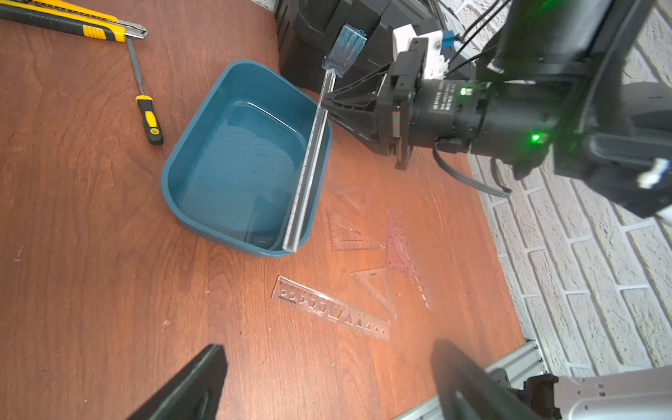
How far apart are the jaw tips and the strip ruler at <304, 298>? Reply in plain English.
The separation between the fingertips and the strip ruler at <304, 298> measures 24.2 cm.
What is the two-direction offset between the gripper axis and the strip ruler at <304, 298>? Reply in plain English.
In the gripper's frame, pointing the fingers straight at the strip ruler at <304, 298> calls for a shift of 3.8 cm left and 15.8 cm down.
